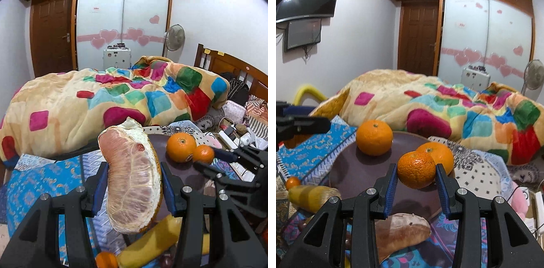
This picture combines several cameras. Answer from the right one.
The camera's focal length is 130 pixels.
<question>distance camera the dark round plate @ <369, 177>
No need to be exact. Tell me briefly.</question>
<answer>Approximately 7 inches.</answer>
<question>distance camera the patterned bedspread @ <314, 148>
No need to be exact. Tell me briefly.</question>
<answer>Approximately 9 inches.</answer>
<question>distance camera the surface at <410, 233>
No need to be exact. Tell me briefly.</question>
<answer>Approximately 4 inches.</answer>
